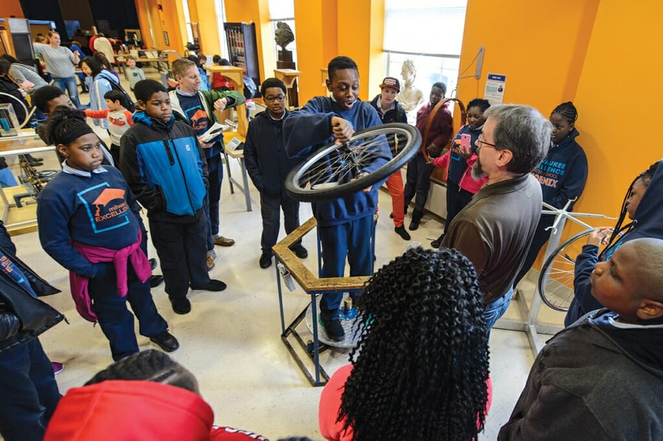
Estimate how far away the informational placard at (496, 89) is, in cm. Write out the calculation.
Opposite edges: (497, 73), (492, 105)
Physical size: about 28.5 cm
Size in pixels = sqrt((497 - 492)^2 + (105 - 73)^2) = 32 px
Focal length: about 330 px
Depth = focal length * physical size / size in pixels = 330 * 28.5 / 32 = 293.9 cm
